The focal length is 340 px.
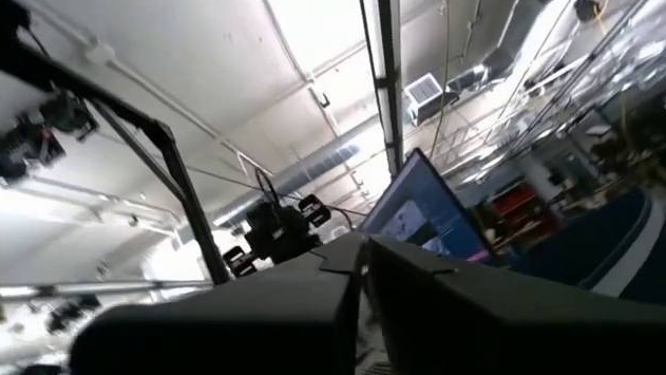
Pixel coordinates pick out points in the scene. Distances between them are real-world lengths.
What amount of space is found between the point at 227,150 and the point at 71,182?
1.34 metres

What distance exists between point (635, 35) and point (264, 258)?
5.86m

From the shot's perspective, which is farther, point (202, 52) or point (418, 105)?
point (418, 105)

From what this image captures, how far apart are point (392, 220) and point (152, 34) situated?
1.83 meters

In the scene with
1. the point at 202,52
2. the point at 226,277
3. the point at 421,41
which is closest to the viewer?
the point at 226,277

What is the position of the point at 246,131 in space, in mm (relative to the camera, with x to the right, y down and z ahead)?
(-844, -545, 3345)

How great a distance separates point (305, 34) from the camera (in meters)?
2.55

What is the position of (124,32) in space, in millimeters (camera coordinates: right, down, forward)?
(-1222, -907, 1988)

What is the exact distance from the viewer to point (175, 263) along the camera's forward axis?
458.4 cm

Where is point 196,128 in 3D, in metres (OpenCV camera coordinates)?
(-1.197, -0.519, 3.005)

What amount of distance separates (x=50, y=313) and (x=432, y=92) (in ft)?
16.47

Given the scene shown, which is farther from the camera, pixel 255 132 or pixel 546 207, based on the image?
pixel 546 207

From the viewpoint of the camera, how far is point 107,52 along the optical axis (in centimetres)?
203.9

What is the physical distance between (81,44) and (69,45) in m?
0.06

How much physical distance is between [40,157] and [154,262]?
2.35 metres

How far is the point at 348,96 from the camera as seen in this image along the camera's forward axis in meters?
3.51

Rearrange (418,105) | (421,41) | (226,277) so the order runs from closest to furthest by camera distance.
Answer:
(226,277), (421,41), (418,105)

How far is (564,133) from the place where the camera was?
16.687 ft

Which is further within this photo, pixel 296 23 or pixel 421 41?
pixel 421 41

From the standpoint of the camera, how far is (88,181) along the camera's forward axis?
294.5 centimetres

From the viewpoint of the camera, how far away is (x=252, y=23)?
2.29m

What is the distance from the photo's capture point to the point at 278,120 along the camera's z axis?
3397mm

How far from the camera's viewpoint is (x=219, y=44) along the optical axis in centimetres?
233.2
